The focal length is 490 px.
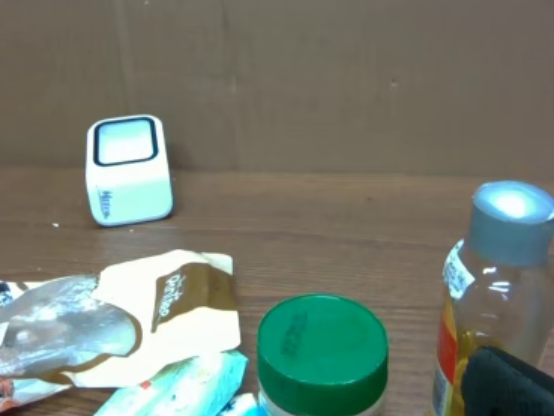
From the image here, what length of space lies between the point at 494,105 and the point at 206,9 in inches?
13.86

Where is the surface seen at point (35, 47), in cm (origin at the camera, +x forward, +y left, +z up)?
(62.9, 33.1, 22.0)

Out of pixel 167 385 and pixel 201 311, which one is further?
pixel 201 311

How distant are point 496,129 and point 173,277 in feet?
1.373

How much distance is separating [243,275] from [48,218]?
0.266 metres

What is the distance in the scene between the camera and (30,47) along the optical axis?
0.631m

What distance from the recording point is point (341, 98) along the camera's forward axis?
596 millimetres

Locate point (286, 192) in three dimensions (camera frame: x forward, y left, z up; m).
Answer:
(0.591, -0.009, 0.018)

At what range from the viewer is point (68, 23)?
1.987ft

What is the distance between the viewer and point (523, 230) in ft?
0.650

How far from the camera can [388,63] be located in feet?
1.863

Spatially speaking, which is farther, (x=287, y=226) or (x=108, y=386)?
(x=287, y=226)

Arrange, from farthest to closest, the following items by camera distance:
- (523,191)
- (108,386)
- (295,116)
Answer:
(295,116) → (108,386) → (523,191)

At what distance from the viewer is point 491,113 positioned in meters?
0.575

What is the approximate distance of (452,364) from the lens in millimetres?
233

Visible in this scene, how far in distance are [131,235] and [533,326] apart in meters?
0.399

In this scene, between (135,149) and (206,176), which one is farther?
(206,176)

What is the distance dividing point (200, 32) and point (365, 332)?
0.456 meters

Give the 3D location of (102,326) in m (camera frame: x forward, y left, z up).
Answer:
(0.336, 0.123, -0.084)

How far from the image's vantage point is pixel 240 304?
0.406 m

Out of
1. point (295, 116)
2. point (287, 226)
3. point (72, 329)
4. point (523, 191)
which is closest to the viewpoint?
point (523, 191)

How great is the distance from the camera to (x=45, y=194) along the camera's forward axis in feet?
2.007
